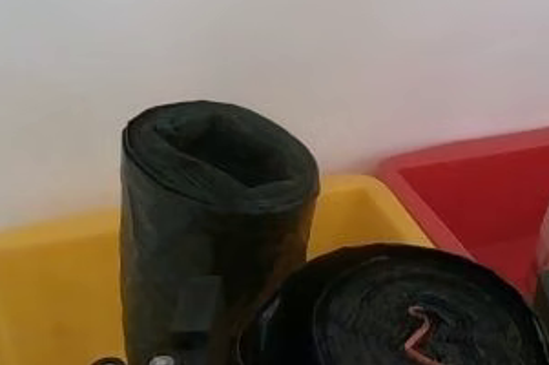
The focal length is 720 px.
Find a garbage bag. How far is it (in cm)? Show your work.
Pixel: (387, 344)
Edges: (239, 359), (543, 339)
Span in the image = √((543 − 239)² + (359 − 339)²) = 305 px
Physical span ≈ 6.4 cm
Depth = focal length × physical span / span in the image = 720 × 6.4 / 305 = 15.1 cm
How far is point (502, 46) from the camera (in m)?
0.363
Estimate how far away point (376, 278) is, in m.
0.158
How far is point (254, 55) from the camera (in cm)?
30.6
